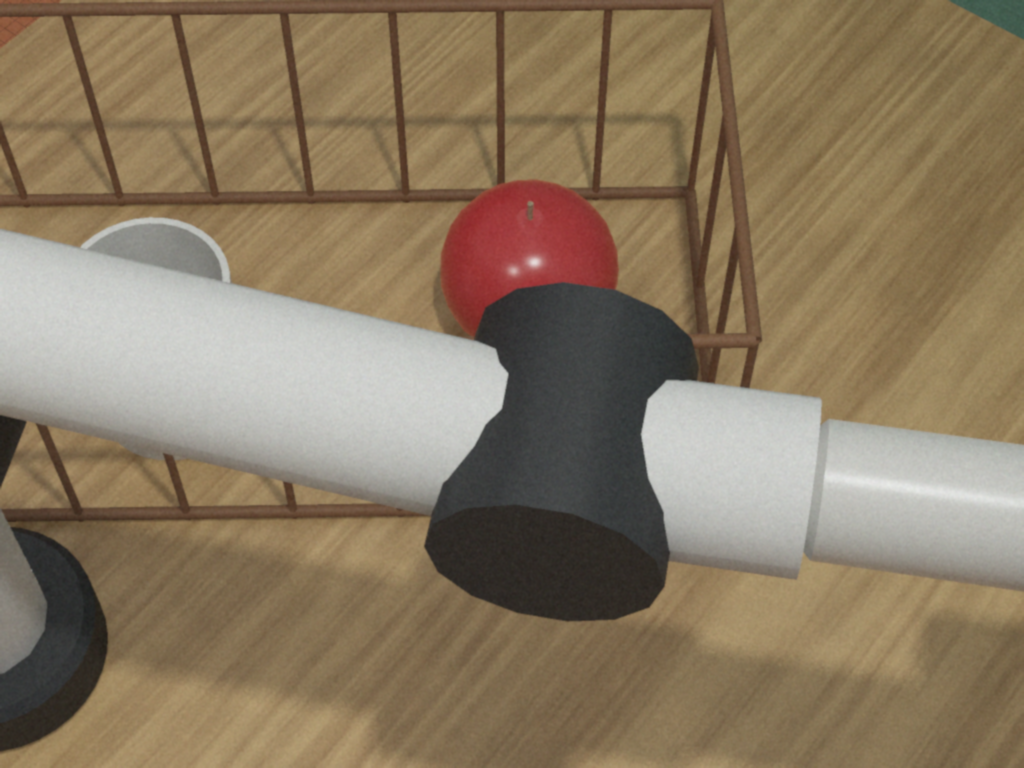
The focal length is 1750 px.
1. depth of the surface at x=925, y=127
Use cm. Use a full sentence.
The camera sees the surface at x=925, y=127 at a depth of 89.4 cm.
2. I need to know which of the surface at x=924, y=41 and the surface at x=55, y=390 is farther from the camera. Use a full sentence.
For the surface at x=924, y=41 versus the surface at x=55, y=390, the deeper object is the surface at x=924, y=41.
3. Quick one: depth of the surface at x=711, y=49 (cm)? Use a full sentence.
The distance from the camera to the surface at x=711, y=49 is 77.8 cm.
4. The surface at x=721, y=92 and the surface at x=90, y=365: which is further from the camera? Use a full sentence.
Comparing the surface at x=90, y=365 and the surface at x=721, y=92, the more distant object is the surface at x=721, y=92.
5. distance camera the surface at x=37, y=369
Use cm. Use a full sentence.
The estimated depth of the surface at x=37, y=369 from the camera is 48.2 cm.
